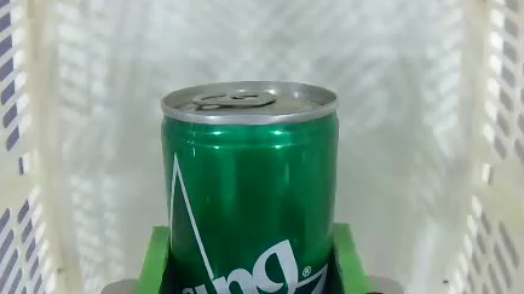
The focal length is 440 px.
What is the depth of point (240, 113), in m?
0.11
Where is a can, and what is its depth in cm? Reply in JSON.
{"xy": [248, 145], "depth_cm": 10.7}
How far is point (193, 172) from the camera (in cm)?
11.2
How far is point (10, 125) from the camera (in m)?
0.20
